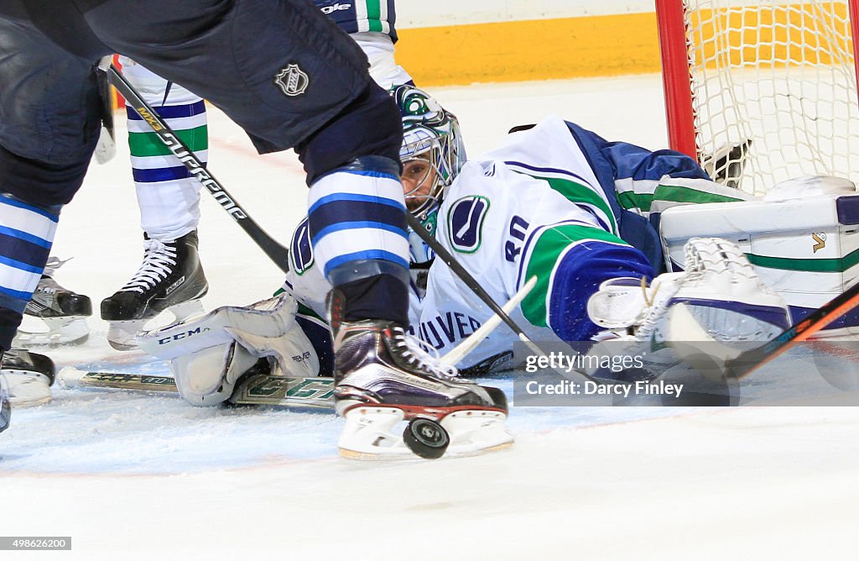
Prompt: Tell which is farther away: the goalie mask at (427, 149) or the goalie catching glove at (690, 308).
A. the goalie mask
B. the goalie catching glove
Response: A.

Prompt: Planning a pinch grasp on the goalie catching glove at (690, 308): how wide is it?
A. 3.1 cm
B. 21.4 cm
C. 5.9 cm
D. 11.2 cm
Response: B.

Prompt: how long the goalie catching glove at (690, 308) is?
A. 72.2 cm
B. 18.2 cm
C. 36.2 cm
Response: C.

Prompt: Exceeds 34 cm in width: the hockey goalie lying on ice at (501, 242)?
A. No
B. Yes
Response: B.

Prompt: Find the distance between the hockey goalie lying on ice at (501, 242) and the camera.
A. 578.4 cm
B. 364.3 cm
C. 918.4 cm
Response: B.

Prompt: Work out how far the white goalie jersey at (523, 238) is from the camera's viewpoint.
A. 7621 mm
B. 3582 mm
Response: B.

